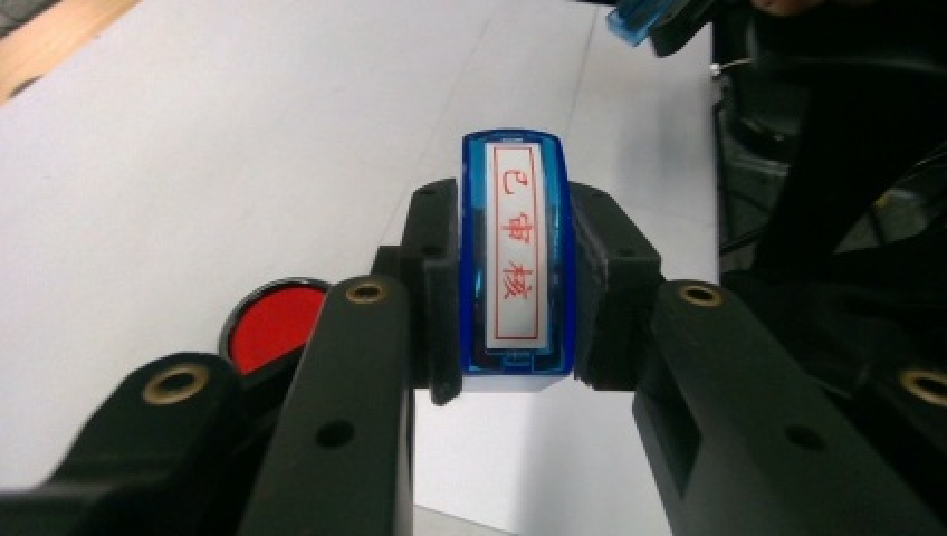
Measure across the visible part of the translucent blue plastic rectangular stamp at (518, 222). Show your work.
Real span: about 5.4 cm
Edge pixels: (518, 130), (518, 378)
Span in the image = 378 - 130 = 248 px
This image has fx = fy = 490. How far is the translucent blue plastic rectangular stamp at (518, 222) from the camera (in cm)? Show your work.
Distance from the camera = focal length * real span / span in the image = 490 * 5.4 / 248 = 10.7 cm
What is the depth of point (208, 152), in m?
0.326
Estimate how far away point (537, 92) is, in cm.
37.9
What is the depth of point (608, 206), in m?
0.104
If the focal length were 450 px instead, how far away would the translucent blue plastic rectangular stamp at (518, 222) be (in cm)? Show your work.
Distance from the camera = focal length * real span / span in the image = 450 * 5.4 / 248 = 9.8 cm
